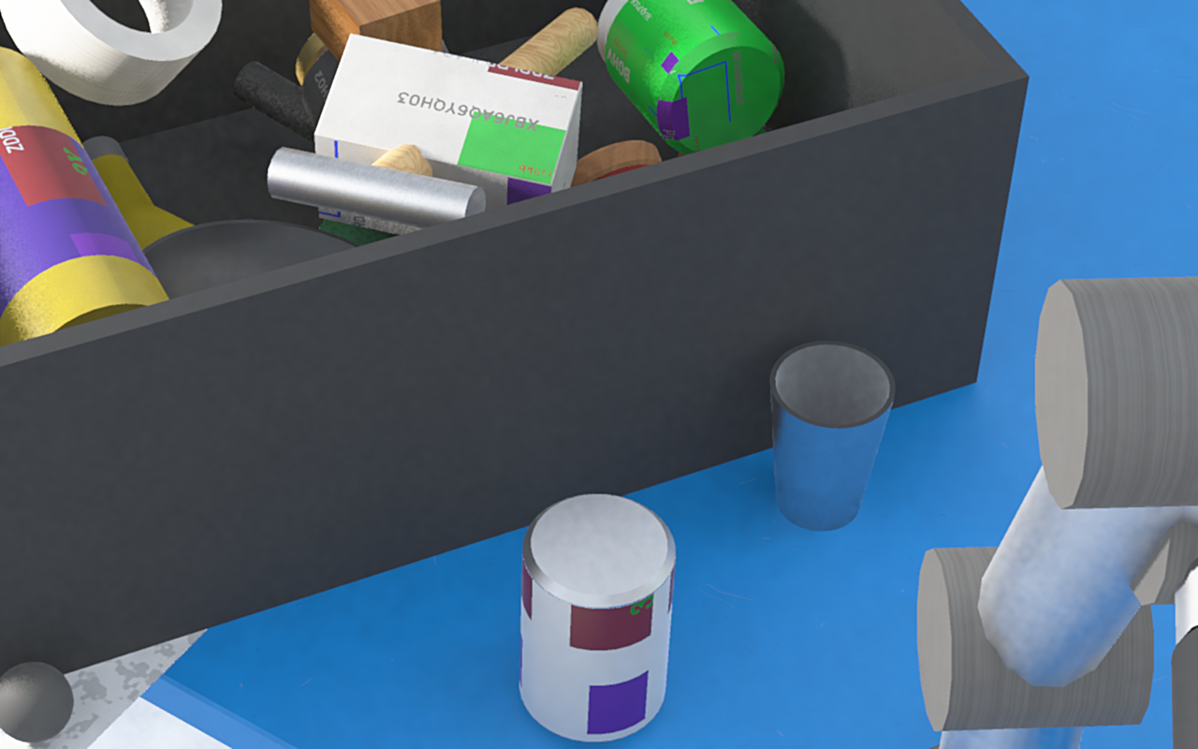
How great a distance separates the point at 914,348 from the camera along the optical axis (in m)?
1.596

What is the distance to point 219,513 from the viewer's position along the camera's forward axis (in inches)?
56.58

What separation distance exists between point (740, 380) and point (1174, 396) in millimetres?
572

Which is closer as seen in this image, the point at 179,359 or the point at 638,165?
the point at 179,359

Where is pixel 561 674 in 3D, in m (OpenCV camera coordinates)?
(-0.018, 0.146, 1.410)

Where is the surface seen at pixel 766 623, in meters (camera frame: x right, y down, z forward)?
(0.087, 0.130, 1.506)

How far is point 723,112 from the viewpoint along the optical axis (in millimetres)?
1651

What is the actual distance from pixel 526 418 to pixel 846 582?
0.634 ft

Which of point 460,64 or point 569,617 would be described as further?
point 460,64

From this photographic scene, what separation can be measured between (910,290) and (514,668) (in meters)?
0.299

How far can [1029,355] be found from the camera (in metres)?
1.659

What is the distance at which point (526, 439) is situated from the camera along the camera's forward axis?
1502 mm

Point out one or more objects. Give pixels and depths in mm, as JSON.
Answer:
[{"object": "ball", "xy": [35, 702], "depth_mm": 1407}, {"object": "can", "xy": [595, 617], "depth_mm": 1375}]

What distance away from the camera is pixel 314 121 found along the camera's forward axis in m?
1.648

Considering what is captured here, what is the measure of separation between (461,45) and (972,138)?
44.4 cm

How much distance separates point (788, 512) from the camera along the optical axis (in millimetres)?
1554

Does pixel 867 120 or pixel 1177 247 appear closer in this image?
pixel 867 120

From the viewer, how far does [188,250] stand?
155.2 centimetres
